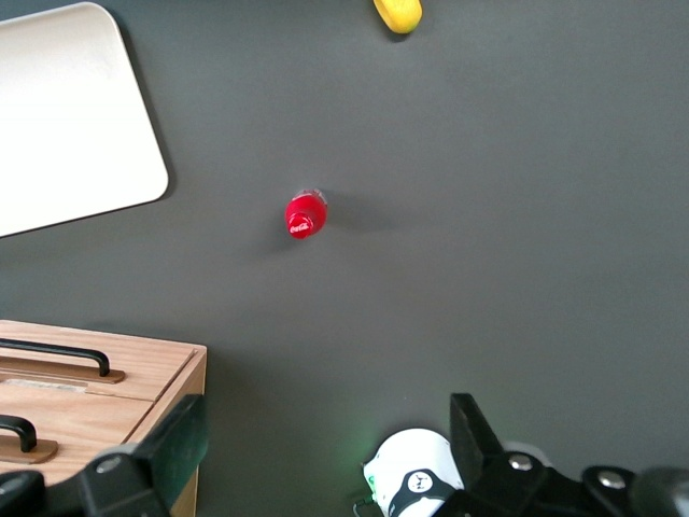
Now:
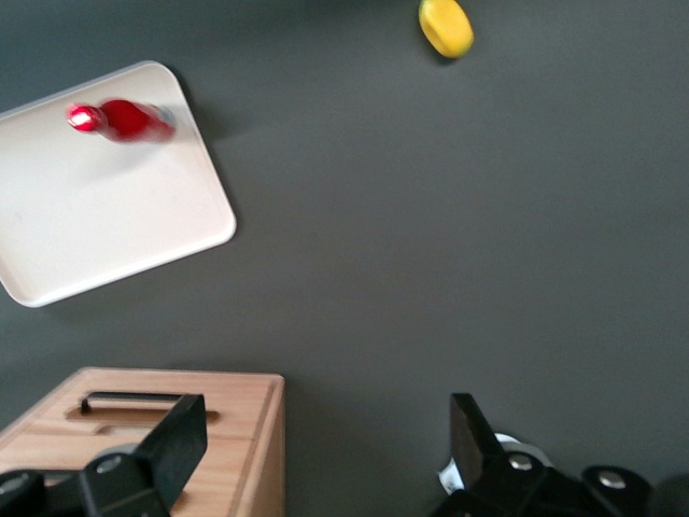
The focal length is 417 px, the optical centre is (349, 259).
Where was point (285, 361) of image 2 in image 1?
[212, 333]
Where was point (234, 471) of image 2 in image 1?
[122, 429]
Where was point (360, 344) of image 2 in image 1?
[289, 321]
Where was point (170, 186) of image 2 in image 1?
[103, 137]
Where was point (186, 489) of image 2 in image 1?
[59, 440]
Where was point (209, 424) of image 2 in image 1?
[111, 383]
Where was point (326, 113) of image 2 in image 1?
[270, 77]
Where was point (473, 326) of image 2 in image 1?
[407, 314]
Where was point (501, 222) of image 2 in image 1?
[442, 208]
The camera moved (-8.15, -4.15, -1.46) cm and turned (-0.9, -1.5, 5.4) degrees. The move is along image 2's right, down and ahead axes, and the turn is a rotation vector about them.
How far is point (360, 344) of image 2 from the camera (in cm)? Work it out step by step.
In image 1: (289, 321)
Lens distortion: small
With the camera's turn undone = (289, 321) rotated by (0.9, 1.5, -5.4) degrees = (306, 319)
Disparity in x = 306 - 360 = -54 px
Pixels from centre = 306 - 349 = -43 px
Depth = (focal length × move right - pixels from centre × move ahead) / disparity = (417 × (-8.15) - (-43) × (-1.46)) / (-54) = (-3398.55 - 62.78) / (-54) = -3461.33 / (-54) = 64.1 cm
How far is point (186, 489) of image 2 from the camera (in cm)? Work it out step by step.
In image 1: (59, 440)
Lens distortion: small
With the camera's turn undone = (59, 440) rotated by (0.9, 1.5, -5.4) degrees = (94, 455)
Disparity in x = 94 - 186 = -92 px
Pixels from centre = 94 - 349 = -255 px
Depth = (focal length × move right - pixels from centre × move ahead) / disparity = (417 × (-8.15) - (-255) × (-1.46)) / (-92) = (-3398.55 - 372.3) / (-92) = -3770.85 / (-92) = 41.0 cm
